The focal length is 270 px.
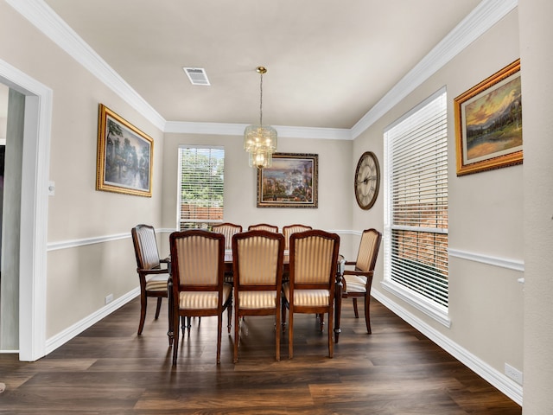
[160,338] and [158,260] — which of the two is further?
[158,260]

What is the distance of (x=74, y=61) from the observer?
2.61 meters

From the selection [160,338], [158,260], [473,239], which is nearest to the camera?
[473,239]

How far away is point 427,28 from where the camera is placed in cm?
233

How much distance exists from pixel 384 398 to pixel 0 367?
2.85 m

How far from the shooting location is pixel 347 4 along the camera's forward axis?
2066 millimetres

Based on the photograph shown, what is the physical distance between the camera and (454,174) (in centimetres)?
247

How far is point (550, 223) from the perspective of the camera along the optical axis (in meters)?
0.72

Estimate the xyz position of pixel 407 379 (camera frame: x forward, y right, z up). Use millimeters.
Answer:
(2012, 966, -1272)

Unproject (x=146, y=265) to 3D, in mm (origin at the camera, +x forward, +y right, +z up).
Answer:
(2865, -1367, -613)

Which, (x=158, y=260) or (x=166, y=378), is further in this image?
(x=158, y=260)

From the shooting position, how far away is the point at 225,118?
4.59 meters

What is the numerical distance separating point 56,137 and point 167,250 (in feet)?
9.20

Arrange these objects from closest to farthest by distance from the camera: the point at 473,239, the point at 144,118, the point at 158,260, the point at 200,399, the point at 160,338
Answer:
the point at 200,399 < the point at 473,239 < the point at 160,338 < the point at 158,260 < the point at 144,118

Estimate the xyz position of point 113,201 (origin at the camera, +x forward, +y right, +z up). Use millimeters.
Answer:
(3365, -2011, 69)

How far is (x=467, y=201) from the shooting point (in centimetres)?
230

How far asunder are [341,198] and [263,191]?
1488 millimetres

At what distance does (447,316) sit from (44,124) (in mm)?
3886

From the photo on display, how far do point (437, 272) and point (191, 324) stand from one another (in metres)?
2.64

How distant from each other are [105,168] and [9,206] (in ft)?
3.18

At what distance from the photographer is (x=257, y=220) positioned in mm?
5051

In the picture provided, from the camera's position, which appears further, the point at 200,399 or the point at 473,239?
the point at 473,239

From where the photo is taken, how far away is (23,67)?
206 cm
